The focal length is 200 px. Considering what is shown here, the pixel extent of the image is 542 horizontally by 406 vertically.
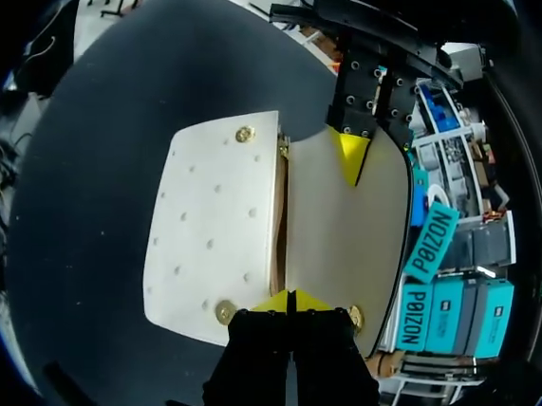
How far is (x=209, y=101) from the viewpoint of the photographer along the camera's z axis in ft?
0.886

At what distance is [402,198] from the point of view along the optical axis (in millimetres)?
78

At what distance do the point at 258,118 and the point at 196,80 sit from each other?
177mm

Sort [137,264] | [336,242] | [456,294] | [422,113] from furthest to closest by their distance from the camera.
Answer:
[422,113], [456,294], [137,264], [336,242]

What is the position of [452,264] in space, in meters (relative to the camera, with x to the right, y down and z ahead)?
(1.002, 0.331, 0.737)

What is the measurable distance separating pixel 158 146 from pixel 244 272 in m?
0.190

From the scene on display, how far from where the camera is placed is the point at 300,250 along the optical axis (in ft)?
0.534

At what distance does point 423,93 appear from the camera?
83.90 inches

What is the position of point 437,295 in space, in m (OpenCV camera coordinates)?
(0.715, 0.398, 0.579)

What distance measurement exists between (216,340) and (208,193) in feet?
0.390

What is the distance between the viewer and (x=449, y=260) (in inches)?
29.77

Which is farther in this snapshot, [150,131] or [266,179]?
[150,131]

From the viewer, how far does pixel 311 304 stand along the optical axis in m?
0.091

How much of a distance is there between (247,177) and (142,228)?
0.450 feet

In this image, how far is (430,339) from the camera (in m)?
0.526

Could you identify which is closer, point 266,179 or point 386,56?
point 386,56

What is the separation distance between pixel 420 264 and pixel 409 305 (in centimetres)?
21.0

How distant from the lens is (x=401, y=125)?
99 millimetres

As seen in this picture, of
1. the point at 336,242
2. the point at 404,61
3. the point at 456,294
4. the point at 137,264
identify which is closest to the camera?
the point at 404,61

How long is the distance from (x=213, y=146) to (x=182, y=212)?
0.067 meters

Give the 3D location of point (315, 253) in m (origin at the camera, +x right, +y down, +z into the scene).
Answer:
(0.034, 0.039, 0.149)

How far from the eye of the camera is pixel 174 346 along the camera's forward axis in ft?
0.579

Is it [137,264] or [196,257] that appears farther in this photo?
[137,264]
